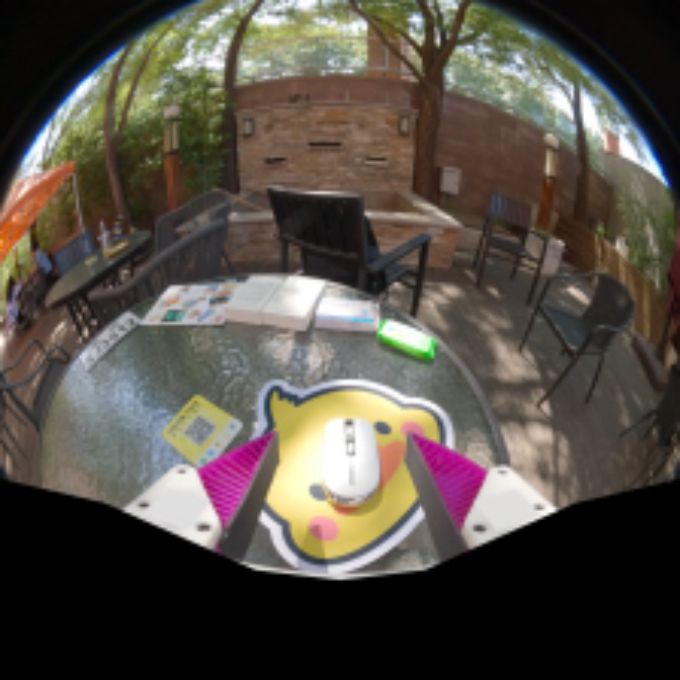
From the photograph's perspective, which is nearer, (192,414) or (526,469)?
(192,414)

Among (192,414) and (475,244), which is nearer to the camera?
(192,414)

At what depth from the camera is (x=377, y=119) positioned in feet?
8.997

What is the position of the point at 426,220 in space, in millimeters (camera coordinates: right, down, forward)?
(762, -1055, 2103)

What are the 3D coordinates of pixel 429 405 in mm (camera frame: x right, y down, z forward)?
(113, 84, 318)

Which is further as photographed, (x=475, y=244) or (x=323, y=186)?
(x=323, y=186)

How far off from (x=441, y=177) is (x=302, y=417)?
4.397 meters

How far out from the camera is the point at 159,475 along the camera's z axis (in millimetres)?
221

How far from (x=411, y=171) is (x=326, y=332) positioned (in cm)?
394.7

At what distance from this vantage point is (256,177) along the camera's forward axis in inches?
130.31

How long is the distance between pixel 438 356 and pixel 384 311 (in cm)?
13.3

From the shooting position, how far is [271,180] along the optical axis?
336.4 cm

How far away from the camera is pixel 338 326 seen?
1.410 feet

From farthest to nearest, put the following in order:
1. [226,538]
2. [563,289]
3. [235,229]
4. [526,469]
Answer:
1. [563,289]
2. [235,229]
3. [526,469]
4. [226,538]

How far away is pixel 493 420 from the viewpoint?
0.291 meters

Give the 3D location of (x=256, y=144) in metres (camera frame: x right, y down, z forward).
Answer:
(-1.225, -2.843, 2.937)

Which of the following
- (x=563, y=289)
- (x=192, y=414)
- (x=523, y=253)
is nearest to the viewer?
(x=192, y=414)

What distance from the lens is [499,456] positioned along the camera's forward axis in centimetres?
25.4

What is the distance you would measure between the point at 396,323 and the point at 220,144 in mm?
3830

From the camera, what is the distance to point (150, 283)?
642mm

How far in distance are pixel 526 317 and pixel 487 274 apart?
0.738 m

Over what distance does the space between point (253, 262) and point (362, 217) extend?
1805mm

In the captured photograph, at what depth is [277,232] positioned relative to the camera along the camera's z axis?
43.22 inches
